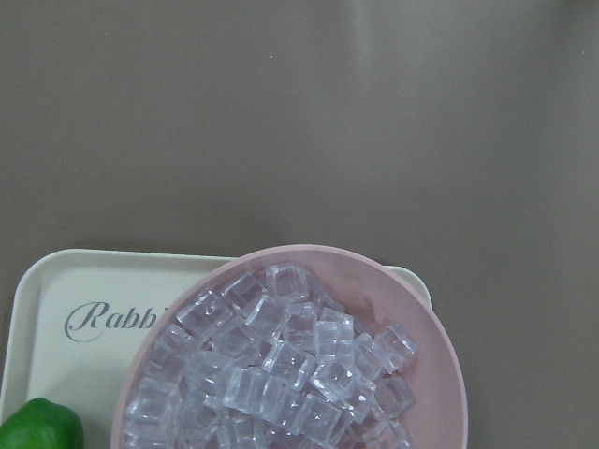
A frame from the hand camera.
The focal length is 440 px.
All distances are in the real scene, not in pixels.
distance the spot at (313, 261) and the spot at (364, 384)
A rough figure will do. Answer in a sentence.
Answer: From the spot at (313, 261) to the spot at (364, 384) it is 9 centimetres.
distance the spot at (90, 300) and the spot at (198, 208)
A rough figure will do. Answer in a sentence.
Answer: From the spot at (90, 300) to the spot at (198, 208) it is 10 centimetres.
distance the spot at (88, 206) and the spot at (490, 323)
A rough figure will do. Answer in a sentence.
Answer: From the spot at (88, 206) to the spot at (490, 323) it is 35 centimetres.
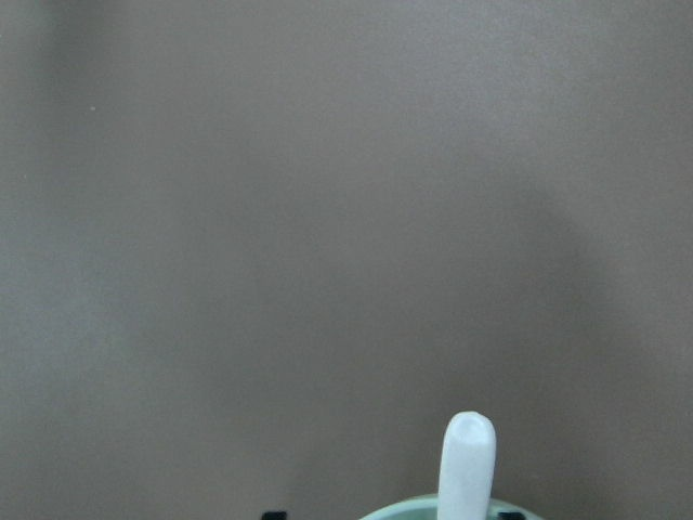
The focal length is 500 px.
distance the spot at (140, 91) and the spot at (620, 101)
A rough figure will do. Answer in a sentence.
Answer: From the spot at (140, 91) to the spot at (620, 101) it is 28 centimetres.
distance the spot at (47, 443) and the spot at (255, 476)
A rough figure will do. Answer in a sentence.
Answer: From the spot at (47, 443) to the spot at (255, 476) it is 15 centimetres.
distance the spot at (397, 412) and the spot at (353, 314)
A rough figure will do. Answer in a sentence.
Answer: From the spot at (397, 412) to the spot at (353, 314) it is 5 centimetres.
